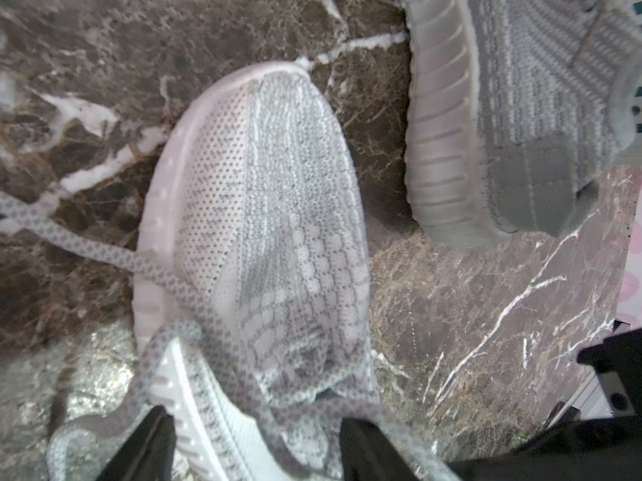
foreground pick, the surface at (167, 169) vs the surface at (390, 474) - The surface at (390, 474).
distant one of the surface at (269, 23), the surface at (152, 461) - The surface at (269, 23).
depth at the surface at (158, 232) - 9.3 cm.
